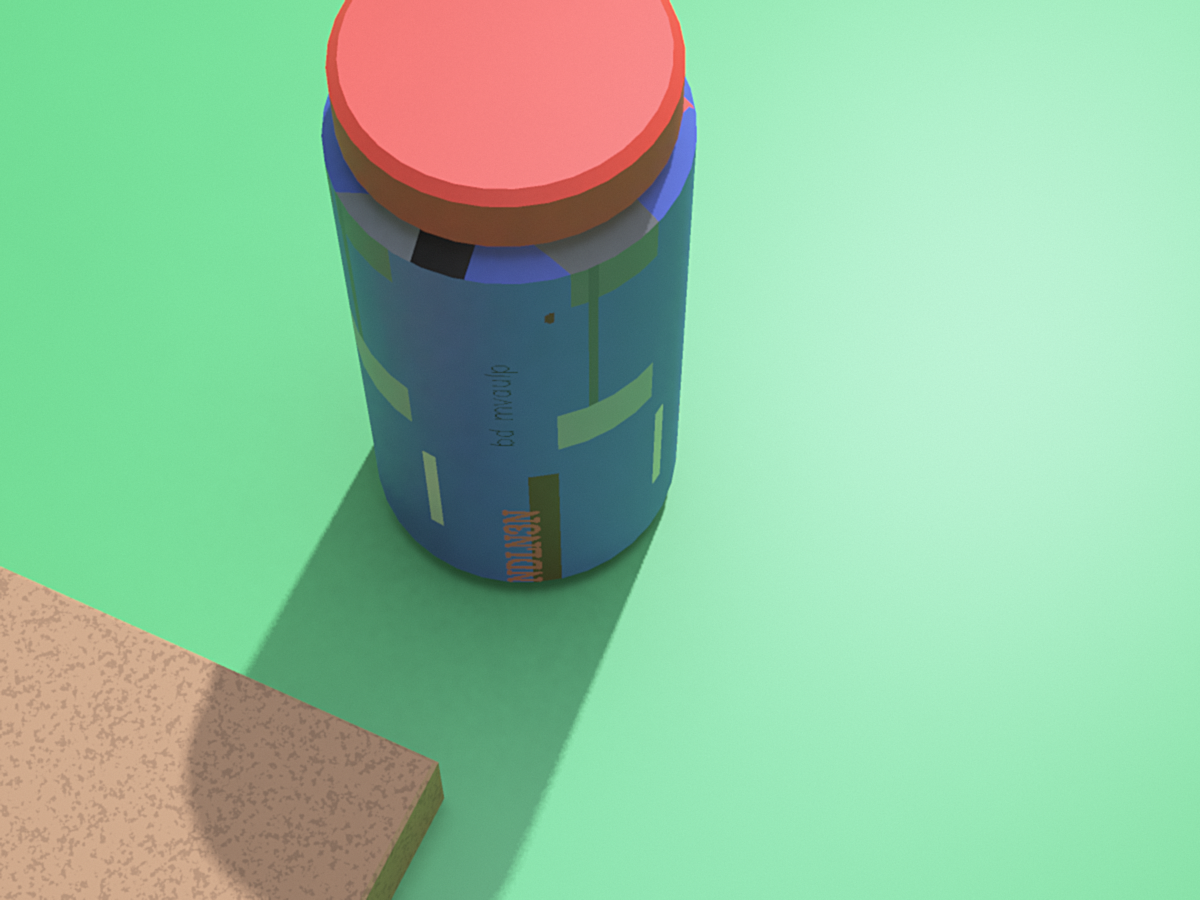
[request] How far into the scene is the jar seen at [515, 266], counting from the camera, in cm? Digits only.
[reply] 37.2
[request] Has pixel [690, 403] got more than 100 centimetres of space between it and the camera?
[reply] no
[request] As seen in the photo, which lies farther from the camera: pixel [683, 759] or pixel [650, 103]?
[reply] pixel [683, 759]
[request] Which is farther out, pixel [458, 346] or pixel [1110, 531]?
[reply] pixel [1110, 531]
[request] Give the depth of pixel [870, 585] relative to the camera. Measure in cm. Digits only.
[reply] 47.8
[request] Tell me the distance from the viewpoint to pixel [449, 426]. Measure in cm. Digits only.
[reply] 41.9
